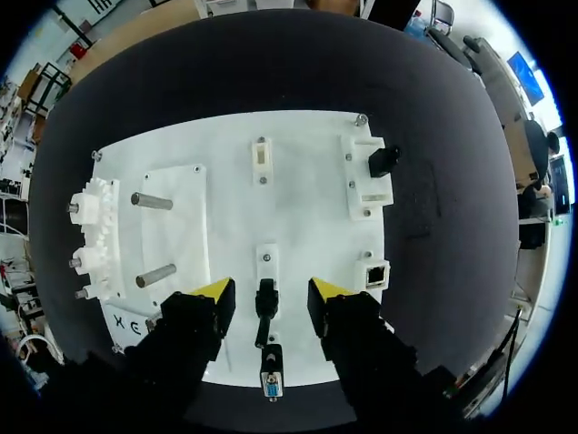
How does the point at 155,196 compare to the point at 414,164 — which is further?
the point at 414,164

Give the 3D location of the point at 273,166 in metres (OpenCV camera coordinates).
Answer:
(-0.012, -0.038, 0.140)

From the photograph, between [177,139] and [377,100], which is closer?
[177,139]

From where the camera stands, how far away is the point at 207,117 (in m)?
0.146

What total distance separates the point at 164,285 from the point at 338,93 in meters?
0.232

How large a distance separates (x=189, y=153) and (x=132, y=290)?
14.1 cm

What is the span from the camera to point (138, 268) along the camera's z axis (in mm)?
129

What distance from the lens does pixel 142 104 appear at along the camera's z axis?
0.141 m

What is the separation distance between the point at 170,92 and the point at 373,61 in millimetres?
237

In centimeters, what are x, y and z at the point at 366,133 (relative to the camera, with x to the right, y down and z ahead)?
(6.7, -7.1, 14.4)

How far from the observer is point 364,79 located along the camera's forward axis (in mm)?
157

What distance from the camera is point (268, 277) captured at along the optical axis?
13.4 centimetres

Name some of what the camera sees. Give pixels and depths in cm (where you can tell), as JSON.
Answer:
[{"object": "black Ethernet plug", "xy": [381, 160], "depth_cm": 10.2}, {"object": "Ethernet socket", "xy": [376, 270], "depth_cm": 12.5}, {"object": "black USB connector", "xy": [264, 307], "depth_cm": 10.3}, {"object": "multi-pin plug", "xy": [270, 382]}]

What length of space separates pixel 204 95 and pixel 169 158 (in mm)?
72

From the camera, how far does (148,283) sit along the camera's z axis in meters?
0.089

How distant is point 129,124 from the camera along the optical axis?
14.0 cm

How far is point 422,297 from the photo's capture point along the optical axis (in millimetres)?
154
